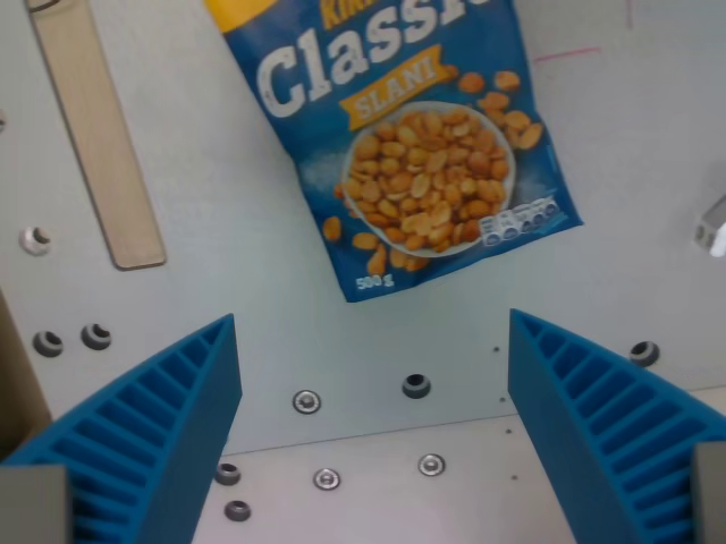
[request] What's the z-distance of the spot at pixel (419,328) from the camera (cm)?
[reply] Depth: 42.0 cm.
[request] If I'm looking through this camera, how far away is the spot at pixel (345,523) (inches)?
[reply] Estimated at 18.7 in.
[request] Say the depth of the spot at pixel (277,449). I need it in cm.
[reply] It's about 45.4 cm away.
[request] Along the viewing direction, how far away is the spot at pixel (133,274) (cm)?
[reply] The depth is 40.8 cm.
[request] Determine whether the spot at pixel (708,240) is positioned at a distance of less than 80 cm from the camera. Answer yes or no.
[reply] yes
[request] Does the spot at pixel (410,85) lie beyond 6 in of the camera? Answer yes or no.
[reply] yes
